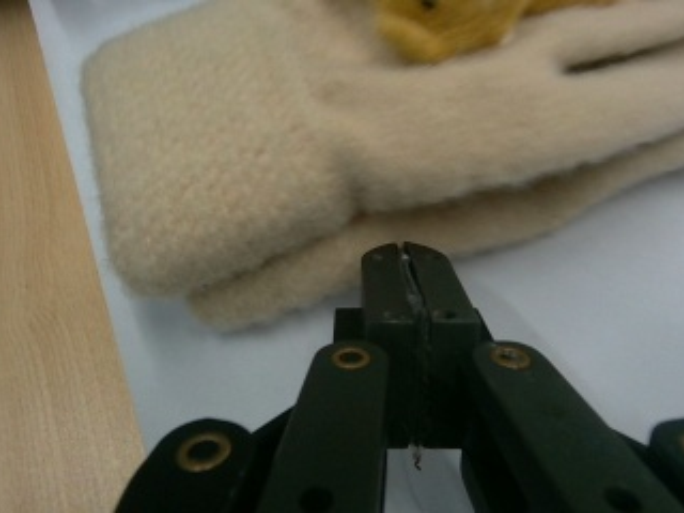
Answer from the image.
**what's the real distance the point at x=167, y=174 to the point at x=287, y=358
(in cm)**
5.0

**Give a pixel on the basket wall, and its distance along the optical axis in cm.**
not visible

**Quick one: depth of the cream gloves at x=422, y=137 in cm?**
10.5

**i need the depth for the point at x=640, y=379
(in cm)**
11.1

